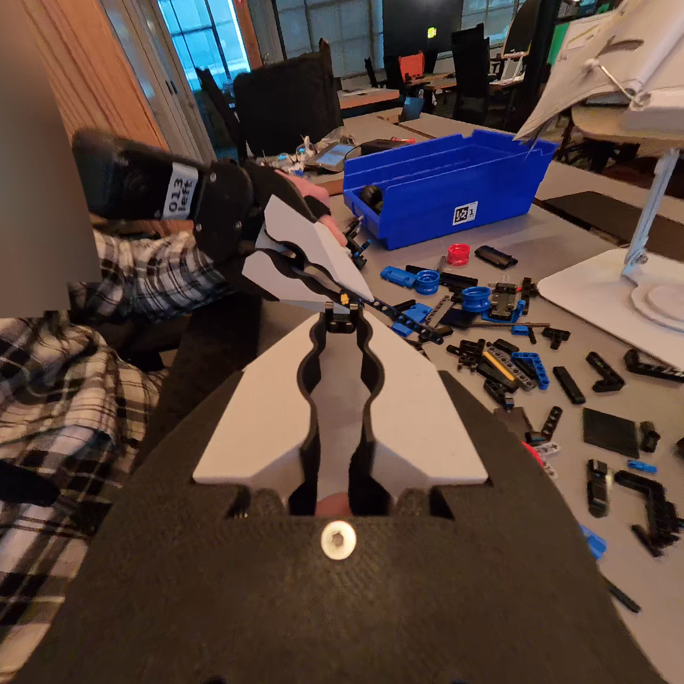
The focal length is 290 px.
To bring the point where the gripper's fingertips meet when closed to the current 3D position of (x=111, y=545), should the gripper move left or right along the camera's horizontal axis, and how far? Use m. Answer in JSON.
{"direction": "left", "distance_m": 0.042}

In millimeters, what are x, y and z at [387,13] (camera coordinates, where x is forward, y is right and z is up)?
(4506, 713, 5160)

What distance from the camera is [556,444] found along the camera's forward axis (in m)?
0.223

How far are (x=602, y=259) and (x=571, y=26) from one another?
27.6 centimetres

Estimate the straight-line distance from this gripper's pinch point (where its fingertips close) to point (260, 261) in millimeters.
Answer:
99

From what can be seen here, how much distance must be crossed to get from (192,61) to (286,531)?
7.005 meters

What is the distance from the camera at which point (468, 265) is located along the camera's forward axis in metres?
0.417

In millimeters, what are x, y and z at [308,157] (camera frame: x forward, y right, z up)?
(851, -99, 547)

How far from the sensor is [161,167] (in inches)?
7.08

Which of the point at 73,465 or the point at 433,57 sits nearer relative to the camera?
the point at 73,465

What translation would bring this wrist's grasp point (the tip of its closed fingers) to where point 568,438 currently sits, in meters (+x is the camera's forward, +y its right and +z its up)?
(0.072, 0.177, -0.090)

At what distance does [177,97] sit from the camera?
13.873 feet

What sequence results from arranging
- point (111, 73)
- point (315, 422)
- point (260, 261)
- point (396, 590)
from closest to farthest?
point (396, 590) → point (315, 422) → point (260, 261) → point (111, 73)

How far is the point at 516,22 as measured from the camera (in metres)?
2.250

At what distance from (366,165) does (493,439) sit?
0.617 meters

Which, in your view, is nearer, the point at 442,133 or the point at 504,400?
the point at 504,400

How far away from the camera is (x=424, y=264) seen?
43.7cm

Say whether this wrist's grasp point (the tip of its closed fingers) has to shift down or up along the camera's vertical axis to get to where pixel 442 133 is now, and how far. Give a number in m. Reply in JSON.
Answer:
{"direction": "up", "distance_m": 0.664}

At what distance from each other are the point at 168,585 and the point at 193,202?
250 millimetres

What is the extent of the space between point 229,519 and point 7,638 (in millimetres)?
266

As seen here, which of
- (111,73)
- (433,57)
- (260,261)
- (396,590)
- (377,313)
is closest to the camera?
(396,590)

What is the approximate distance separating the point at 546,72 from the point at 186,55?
550.5cm

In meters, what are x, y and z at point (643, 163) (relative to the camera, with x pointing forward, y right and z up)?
(1.707, 1.795, 1.062)

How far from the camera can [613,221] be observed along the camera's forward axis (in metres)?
0.446

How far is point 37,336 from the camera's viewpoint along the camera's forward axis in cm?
24.4

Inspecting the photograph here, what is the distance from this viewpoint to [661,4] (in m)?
0.232
